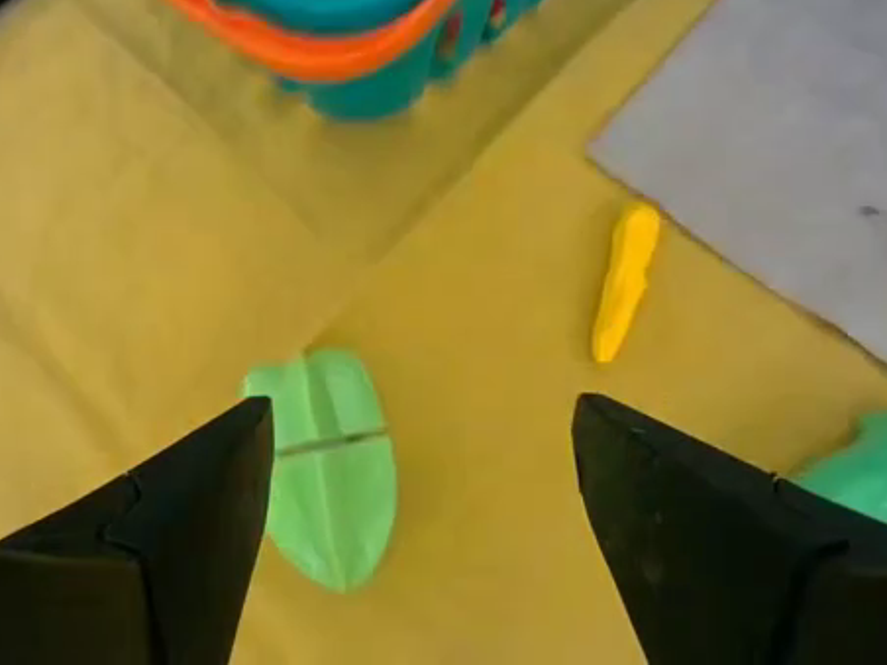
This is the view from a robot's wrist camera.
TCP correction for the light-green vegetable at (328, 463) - 1 inch to the left and 2 inches down
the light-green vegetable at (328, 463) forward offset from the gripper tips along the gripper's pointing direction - 3 inches
